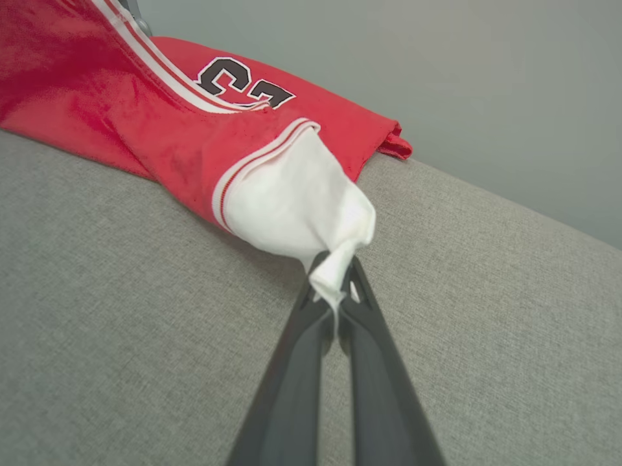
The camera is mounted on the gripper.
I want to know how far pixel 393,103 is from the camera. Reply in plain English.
In this image, the depth of pixel 393,103 is roughly 42.6 cm.
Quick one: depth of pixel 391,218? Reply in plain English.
Pixel 391,218 sits 22.5 cm from the camera.
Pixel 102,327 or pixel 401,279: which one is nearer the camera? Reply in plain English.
Of pixel 401,279 and pixel 102,327, the one nearer the lens is pixel 102,327.
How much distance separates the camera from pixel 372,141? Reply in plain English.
The range from the camera to pixel 372,141 is 25.6 cm.
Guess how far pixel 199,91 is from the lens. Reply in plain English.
Pixel 199,91 appears at a camera distance of 22.9 cm.
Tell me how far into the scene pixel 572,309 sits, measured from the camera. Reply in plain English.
Pixel 572,309 is at a depth of 19.9 cm.
